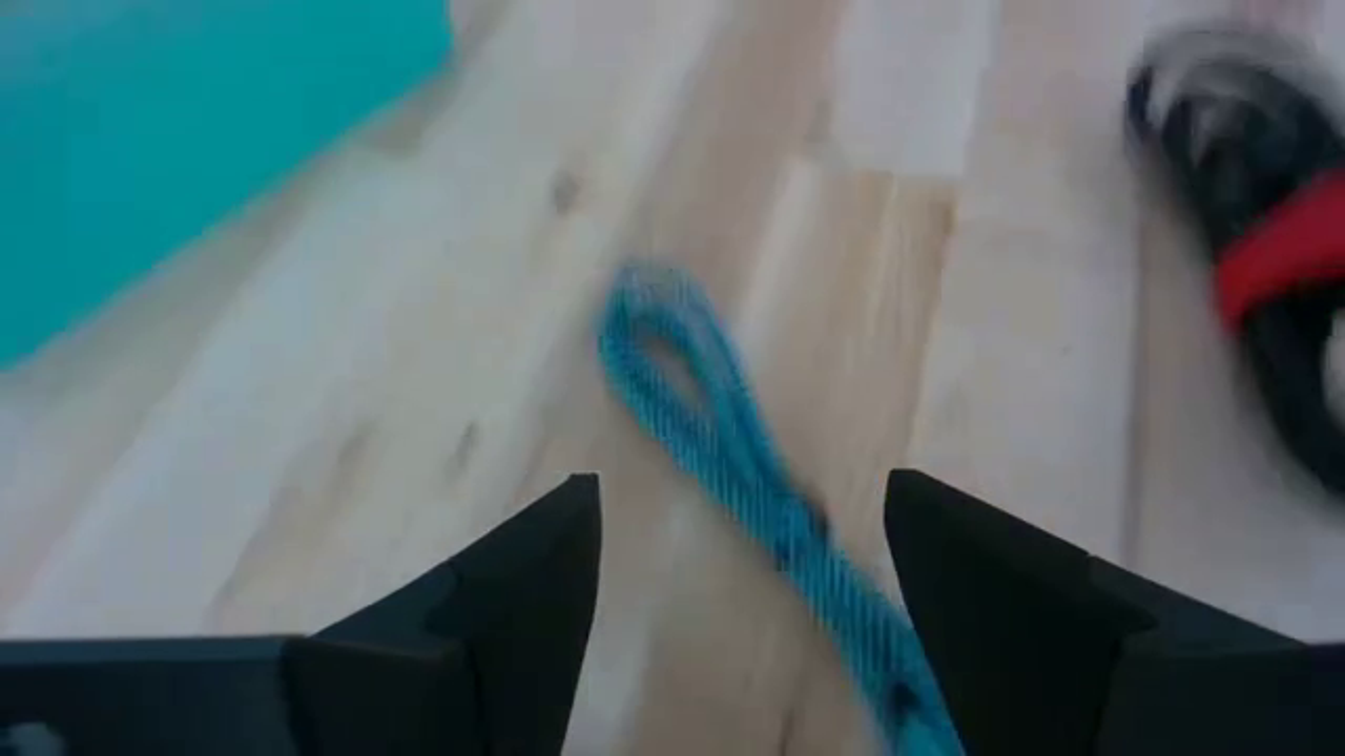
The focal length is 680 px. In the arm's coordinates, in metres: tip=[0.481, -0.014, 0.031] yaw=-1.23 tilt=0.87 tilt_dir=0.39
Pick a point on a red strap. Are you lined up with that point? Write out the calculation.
Red strap: at (1287, 255)
Spot straight below the gripper: (740, 559)
Error right in the picture ≈ 0.112 m
Error up in the picture ≈ 0.052 m
Picture right, in the arm's axes = (cos(yaw), sin(yaw)) = (cos(-1.23), sin(-1.23)) = (0.334, -0.942)
Picture up, in the arm's axes = (-sin(yaw), cos(yaw)) = (0.942, 0.334)
Move = error right × picture right + error up × picture up = 0.112 × (0.334, -0.942) + 0.052 × (0.942, 0.334) = (0.086, -0.088) m
Goal = tip + move = (0.481, -0.014) + (0.086, -0.088) = (0.567, -0.102) m
Distance to move = √(0.086² + (-0.088)²) = 0.123 m
Lined up (within 0.02 m)? 0.123 ≥ 0.02, so no
